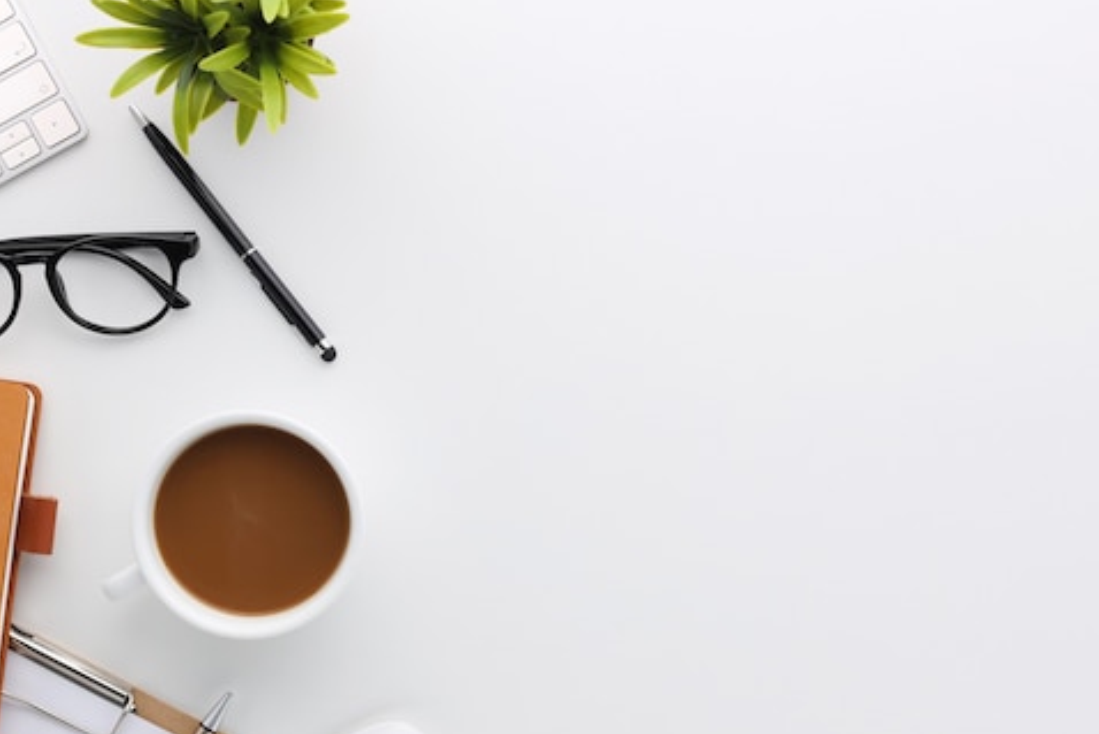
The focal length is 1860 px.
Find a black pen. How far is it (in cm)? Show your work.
Position in the image: (237, 240)
Edge pixels: (132, 106), (332, 360)
Size in the image = sqrt((332 - 132)^2 + (360 - 106)^2) = 323 px
Physical size: about 14.2 cm
Depth = focal length * physical size / size in the image = 1860 * 14.2 / 323 = 81.8 cm
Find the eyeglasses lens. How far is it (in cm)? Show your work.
Position in the image: (116, 284)
Edge pixels: (56, 272), (171, 291)
Size in the image = sqrt((171 - 56)^2 + (291 - 272)^2) = 117 px
Physical size: about 5.2 cm
Depth = focal length * physical size / size in the image = 1860 * 5.2 / 117 = 82.7 cm
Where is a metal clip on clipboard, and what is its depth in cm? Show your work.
Position in the image: (77, 677)
Edge pixels: (10, 638), (125, 719)
Size in the image = sqrt((125 - 10)^2 + (719 - 638)^2) = 141 px
Physical size: about 6.1 cm
Depth = focal length * physical size / size in the image = 1860 * 6.1 / 141 = 80.5 cm
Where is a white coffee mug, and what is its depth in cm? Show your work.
Position in the image: (178, 592)
Edge pixels: (111, 597), (348, 470)
Size in the image = sqrt((348 - 111)^2 + (597 - 470)^2) = 269 px
Physical size: about 11.3 cm
Depth = focal length * physical size / size in the image = 1860 * 11.3 / 269 = 78.1 cm
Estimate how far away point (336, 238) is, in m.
0.830
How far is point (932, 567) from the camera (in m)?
0.859
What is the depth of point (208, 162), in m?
0.827
